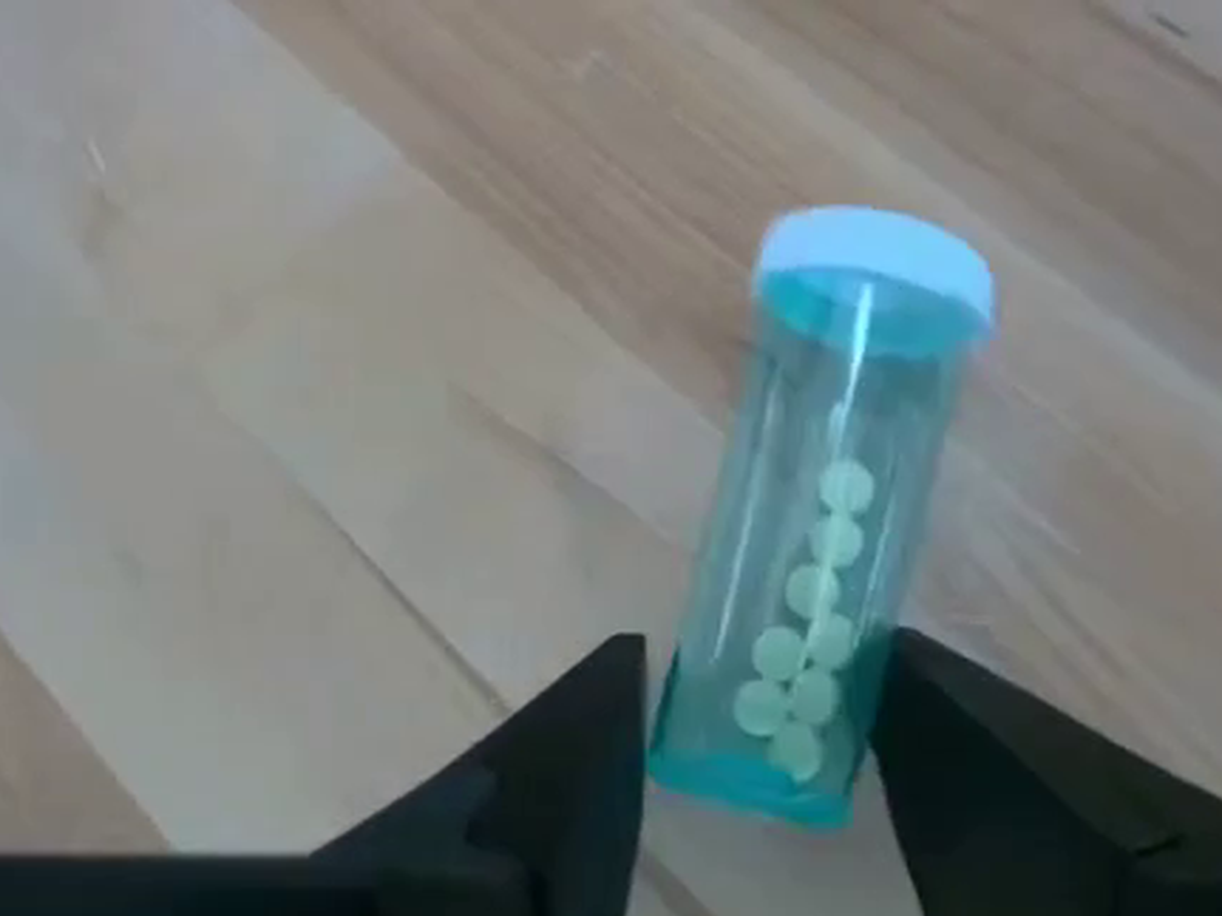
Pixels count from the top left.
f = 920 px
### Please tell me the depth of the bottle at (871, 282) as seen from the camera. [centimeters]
10.4 cm

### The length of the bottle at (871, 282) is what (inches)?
2.7 in

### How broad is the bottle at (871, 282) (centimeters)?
2.4 cm

